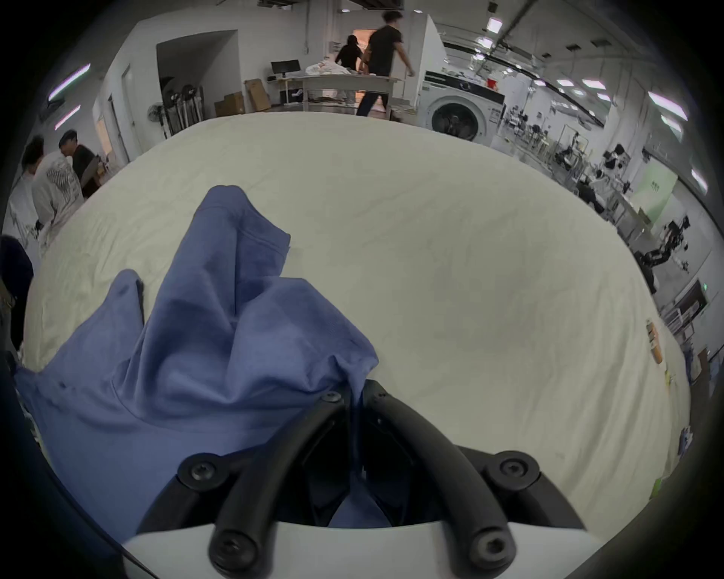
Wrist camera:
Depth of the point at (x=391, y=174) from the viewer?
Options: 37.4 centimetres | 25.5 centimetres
25.5 centimetres
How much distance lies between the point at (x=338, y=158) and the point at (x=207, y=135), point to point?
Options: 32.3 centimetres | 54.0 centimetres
54.0 centimetres
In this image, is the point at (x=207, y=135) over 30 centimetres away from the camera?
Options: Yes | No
Yes
